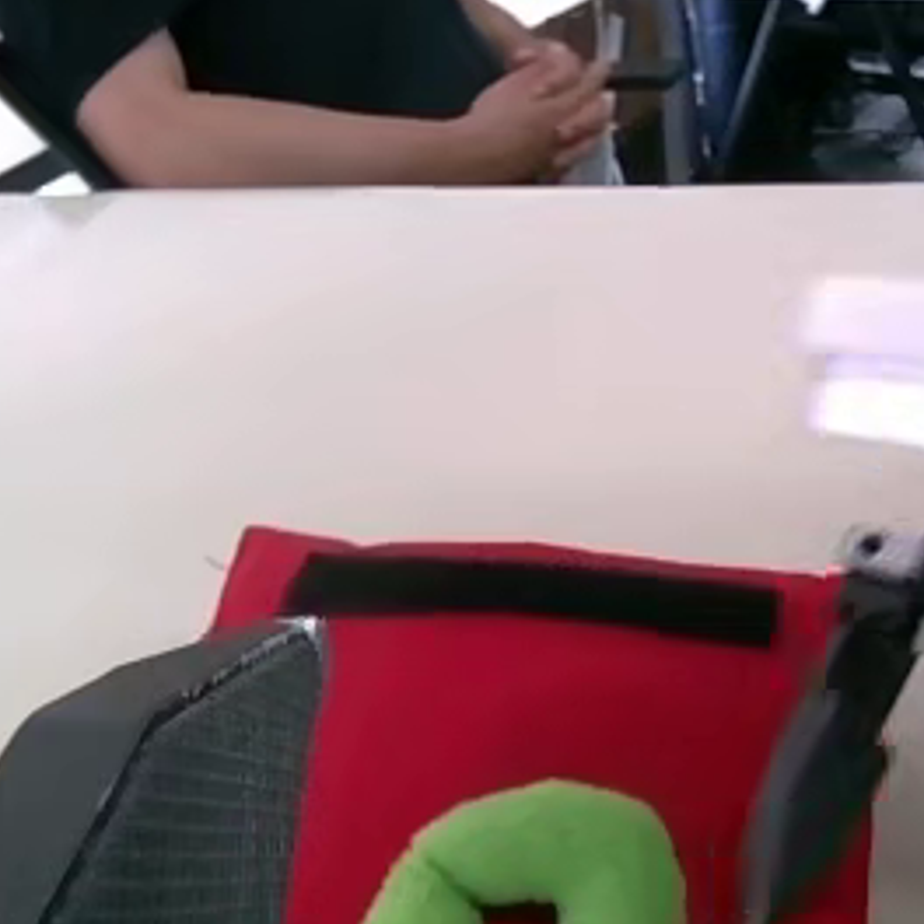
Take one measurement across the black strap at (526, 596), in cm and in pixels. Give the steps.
Actual size ≈ 13.7 cm
Edges: (294, 581), (779, 614)
Size in pixels = √((779 - 294)² + (614 - 581)²) = 486 px
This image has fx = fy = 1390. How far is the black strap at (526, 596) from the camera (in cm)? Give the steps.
Distance from the camera = focal length · actual size / size in pixels = 1390 · 13.7 / 486 = 39.2 cm
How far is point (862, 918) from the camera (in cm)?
28.6
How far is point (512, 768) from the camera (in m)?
0.325
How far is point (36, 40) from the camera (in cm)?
92.6
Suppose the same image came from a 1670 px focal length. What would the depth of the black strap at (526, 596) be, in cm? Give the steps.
Distance from the camera = focal length · actual size / size in pixels = 1670 · 13.7 / 486 = 47.1 cm
